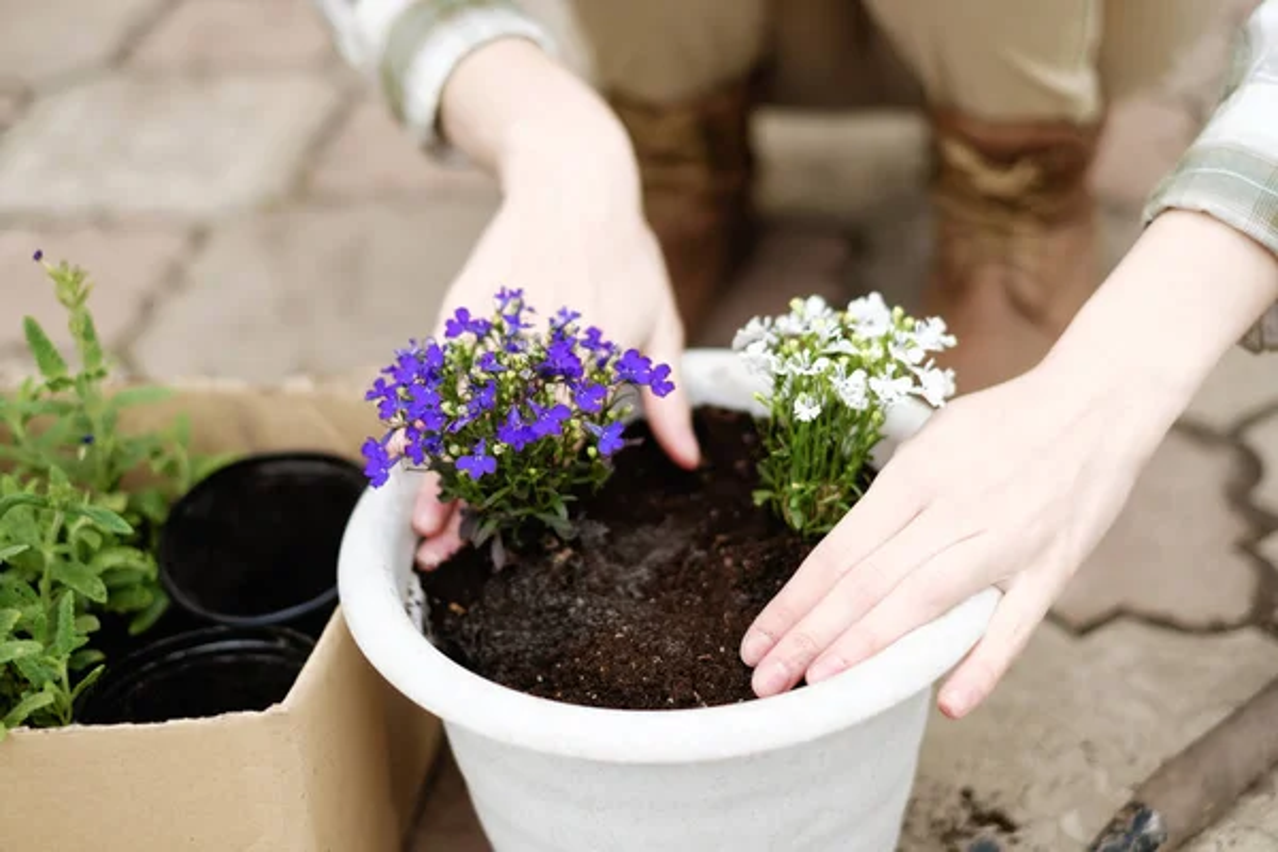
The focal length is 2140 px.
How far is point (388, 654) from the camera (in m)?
0.798
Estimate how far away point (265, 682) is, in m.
0.904
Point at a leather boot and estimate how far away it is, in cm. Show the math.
Pixel: (1010, 241)
Edge pixels: (997, 382), (1021, 124)
Size in pixels = sqrt((1021 - 997)^2 + (382 - 124)^2) = 259 px
True size: about 14.4 cm
Distance = focal length * true size / size in pixels = 2140 * 14.4 / 259 = 119.0 cm
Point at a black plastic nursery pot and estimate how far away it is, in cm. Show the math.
Pixel: (199, 676)
Edge pixels: (77, 708), (314, 646)
Size in pixels = sqrt((314 - 77)^2 + (708 - 646)^2) = 245 px
True size: about 10.3 cm
Distance = focal length * true size / size in pixels = 2140 * 10.3 / 245 = 90.0 cm
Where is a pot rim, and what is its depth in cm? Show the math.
Pixel: (633, 727)
Edge pixels: (346, 618), (959, 657)
Size in pixels = sqrt((959 - 346)^2 + (657 - 618)^2) = 614 px
True size: about 22.2 cm
Distance = focal length * true size / size in pixels = 2140 * 22.2 / 614 = 77.4 cm
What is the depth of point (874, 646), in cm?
78.3
